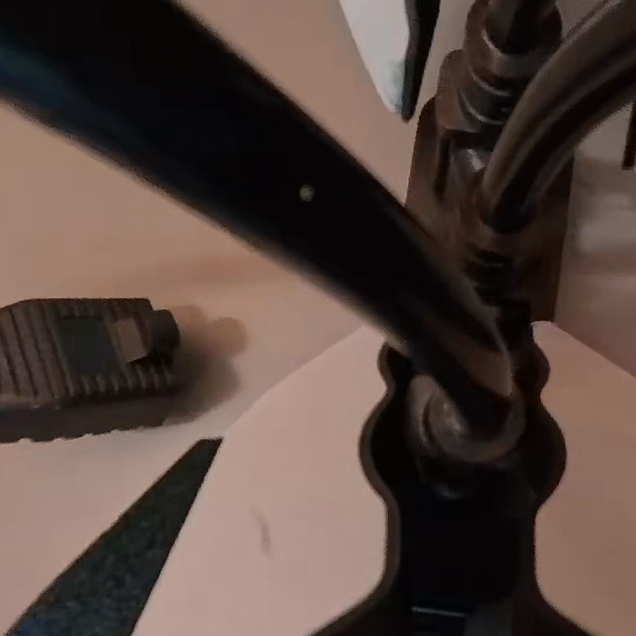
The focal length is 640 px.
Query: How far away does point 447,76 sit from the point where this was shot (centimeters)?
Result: 12.0
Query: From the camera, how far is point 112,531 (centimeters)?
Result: 8.4
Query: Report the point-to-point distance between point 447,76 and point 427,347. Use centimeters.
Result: 8.0
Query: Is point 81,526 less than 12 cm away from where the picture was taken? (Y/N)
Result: N
